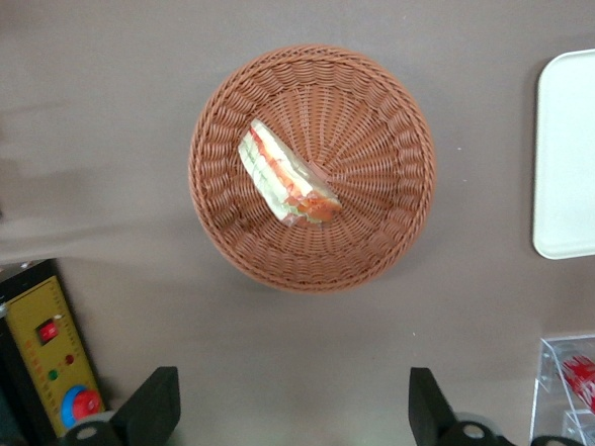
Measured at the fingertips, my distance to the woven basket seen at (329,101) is 397 millimeters.
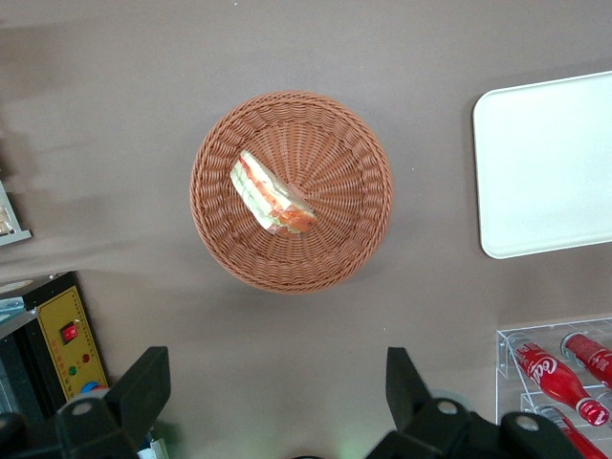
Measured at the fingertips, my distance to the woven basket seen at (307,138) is 446 millimeters.
